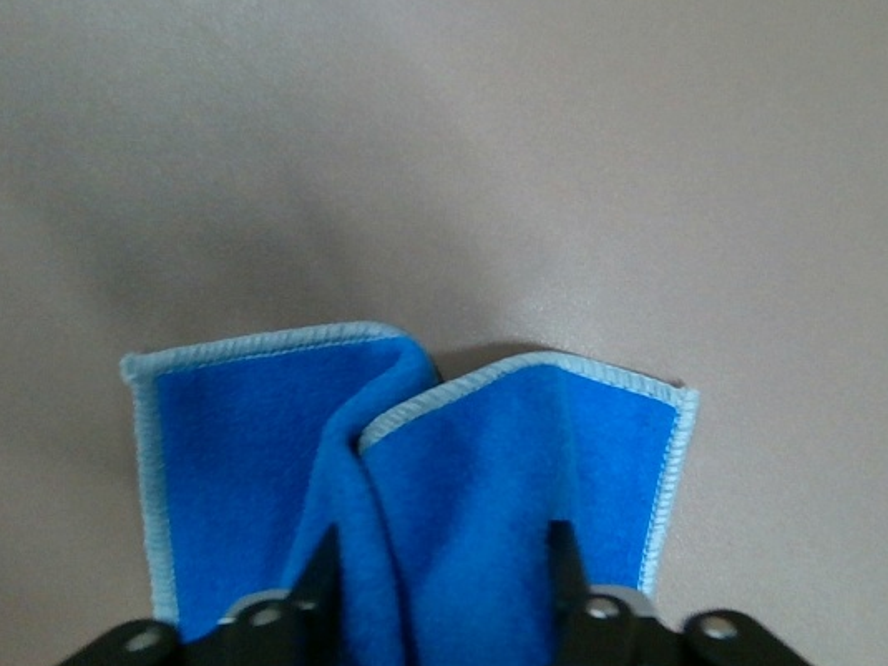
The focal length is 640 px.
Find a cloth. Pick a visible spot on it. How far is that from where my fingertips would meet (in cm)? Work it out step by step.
Where the fingertips would meet: pixel (452, 550), depth ≈ 16.4 cm
Cloth: pixel (279, 437), depth ≈ 17.4 cm
Ahead = object depth − fingertip depth = 17.4 − 16.4 = 1.0 cm
Right of the fingertips ≈ -4.8 cm
Down from the fingertips ≈ -2.7 cm
Distance = √(ahead² + right² + down²) = √(1.0² + (-4.8)² + (-2.7)²) = 5.6 cm
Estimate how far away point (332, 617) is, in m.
0.131
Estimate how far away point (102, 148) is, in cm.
17.3
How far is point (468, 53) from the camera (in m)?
0.184
